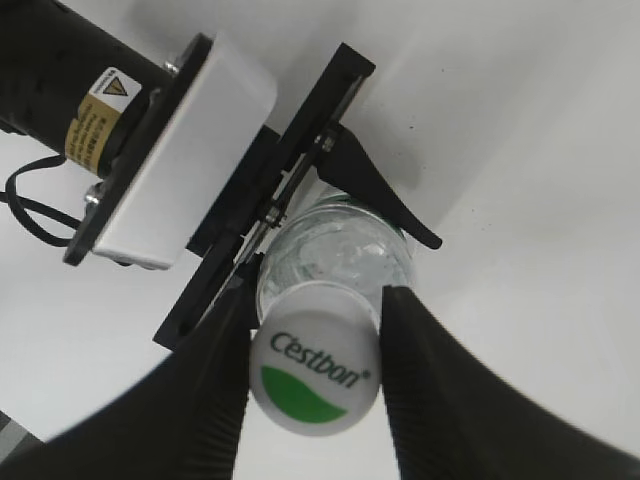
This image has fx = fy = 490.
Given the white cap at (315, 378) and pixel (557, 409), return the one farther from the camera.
pixel (557, 409)
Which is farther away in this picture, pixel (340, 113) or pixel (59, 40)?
pixel (340, 113)
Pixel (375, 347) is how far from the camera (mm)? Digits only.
101
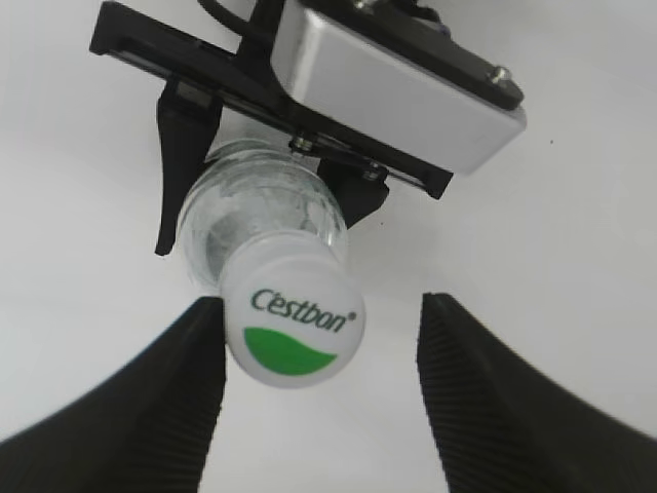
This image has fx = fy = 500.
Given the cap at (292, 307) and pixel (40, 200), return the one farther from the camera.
pixel (40, 200)
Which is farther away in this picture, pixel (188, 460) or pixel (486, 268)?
pixel (486, 268)
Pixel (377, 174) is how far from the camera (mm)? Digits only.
211
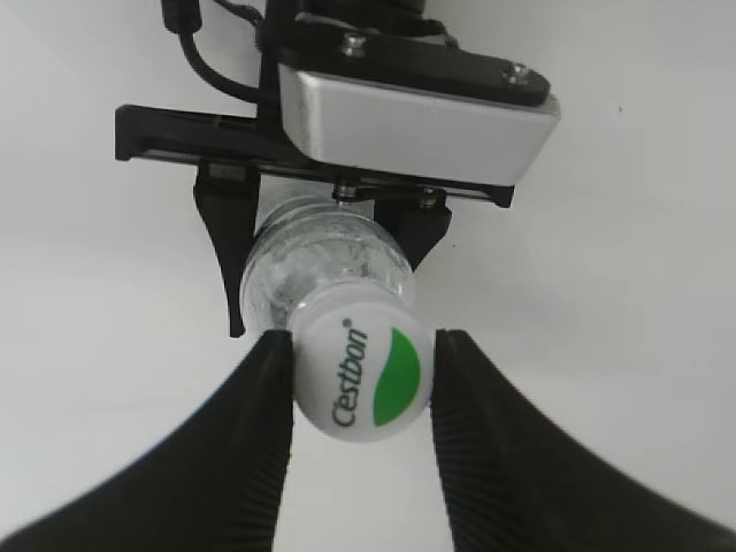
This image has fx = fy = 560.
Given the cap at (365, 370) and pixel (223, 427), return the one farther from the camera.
cap at (365, 370)
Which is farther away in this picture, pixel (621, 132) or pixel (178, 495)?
pixel (621, 132)
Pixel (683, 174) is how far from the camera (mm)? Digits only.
319
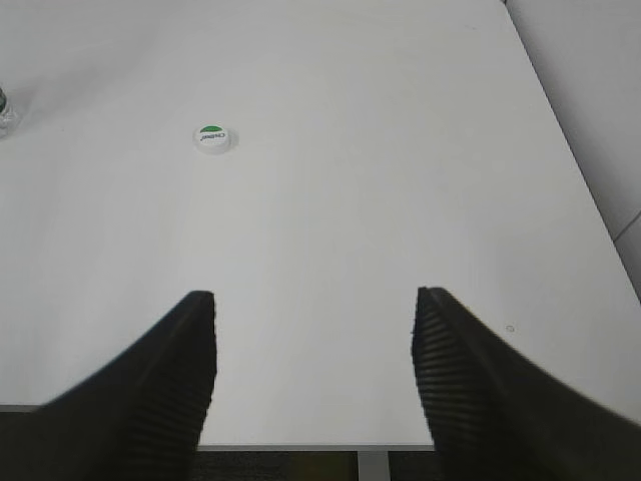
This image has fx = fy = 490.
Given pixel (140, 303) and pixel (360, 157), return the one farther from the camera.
pixel (360, 157)
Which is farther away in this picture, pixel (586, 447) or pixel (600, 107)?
pixel (600, 107)
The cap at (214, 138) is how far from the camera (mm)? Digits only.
496
